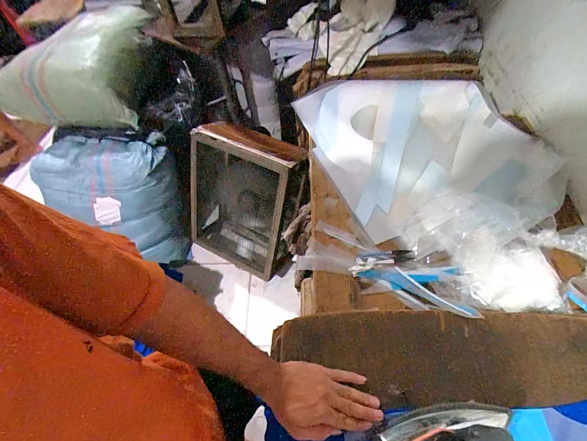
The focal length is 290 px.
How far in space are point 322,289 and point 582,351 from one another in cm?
44.9

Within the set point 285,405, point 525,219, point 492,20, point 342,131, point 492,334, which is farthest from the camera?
point 492,20

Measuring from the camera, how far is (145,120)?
1212mm

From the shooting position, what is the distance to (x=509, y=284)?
574 millimetres

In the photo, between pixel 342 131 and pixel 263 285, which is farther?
pixel 263 285

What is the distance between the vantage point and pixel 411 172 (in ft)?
2.397

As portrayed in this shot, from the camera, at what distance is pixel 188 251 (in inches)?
57.45

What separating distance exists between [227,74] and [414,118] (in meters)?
1.318

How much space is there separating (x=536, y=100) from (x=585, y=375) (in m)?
0.687

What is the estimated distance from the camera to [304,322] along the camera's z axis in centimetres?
53.3

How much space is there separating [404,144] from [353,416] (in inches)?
25.45

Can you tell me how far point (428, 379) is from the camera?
470 mm

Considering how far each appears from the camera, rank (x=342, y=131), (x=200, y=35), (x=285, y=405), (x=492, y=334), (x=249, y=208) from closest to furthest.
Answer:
(x=285, y=405) < (x=492, y=334) < (x=342, y=131) < (x=200, y=35) < (x=249, y=208)

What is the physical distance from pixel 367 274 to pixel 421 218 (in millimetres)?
188

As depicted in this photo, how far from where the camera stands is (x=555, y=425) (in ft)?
1.418

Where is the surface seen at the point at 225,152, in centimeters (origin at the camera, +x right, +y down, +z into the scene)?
(-27.2, -27.0, 113.7)

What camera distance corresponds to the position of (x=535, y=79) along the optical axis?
30.79 inches

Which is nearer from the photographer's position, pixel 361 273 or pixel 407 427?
pixel 407 427

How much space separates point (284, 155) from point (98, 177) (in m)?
0.766

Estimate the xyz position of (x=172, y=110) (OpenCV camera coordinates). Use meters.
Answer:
(-0.566, -0.518, 1.345)

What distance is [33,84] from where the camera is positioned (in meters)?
1.077

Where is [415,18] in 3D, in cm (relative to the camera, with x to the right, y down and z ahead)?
(39.6, -65.5, 93.3)
